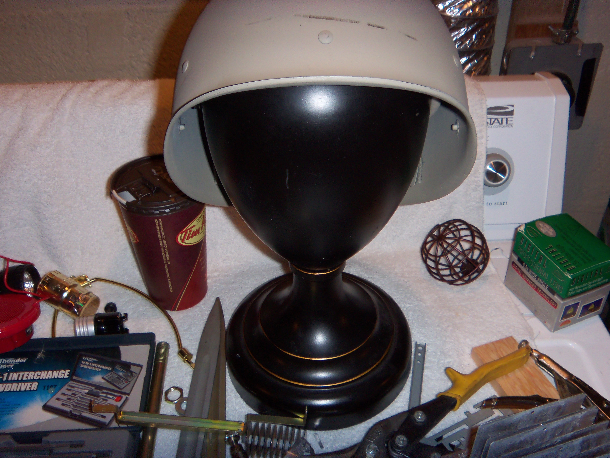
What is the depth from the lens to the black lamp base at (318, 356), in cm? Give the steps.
Opposite edges: (225, 346), (410, 346)
Real span parallel to the image plane ≈ 17.0 cm
Span in the image = 410 − 225 = 185 px
Focal length ≈ 620 px
Depth = focal length × real span ÷ span in the image = 620 × 17.0 ÷ 185 = 57.0 cm
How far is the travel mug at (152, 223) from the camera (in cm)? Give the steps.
Opposite edges: (142, 157), (196, 304)
Real span parallel to the image plane ≈ 15.9 cm
Span in the image = √((196 − 142)² + (304 − 157)²) = 157 px
Depth = focal length × real span ÷ span in the image = 620 × 15.9 ÷ 157 = 62.8 cm
